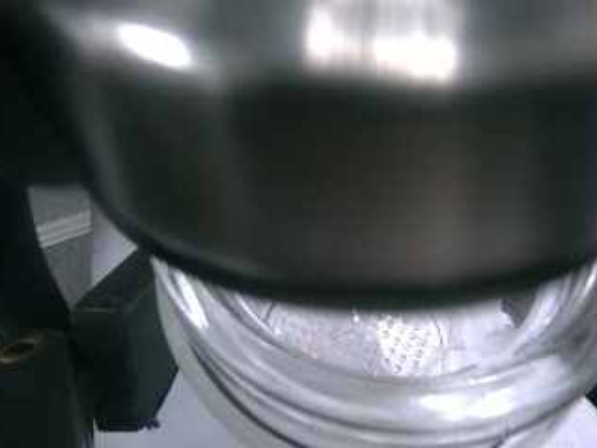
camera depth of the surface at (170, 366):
7.8 centimetres
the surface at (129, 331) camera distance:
6.6 centimetres
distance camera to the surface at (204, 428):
18.1 centimetres
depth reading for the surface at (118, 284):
7.0 centimetres
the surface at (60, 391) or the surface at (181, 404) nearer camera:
The surface at (60, 391)
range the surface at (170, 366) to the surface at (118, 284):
2.0 centimetres
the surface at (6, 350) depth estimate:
6.2 centimetres
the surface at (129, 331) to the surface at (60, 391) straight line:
1.3 centimetres
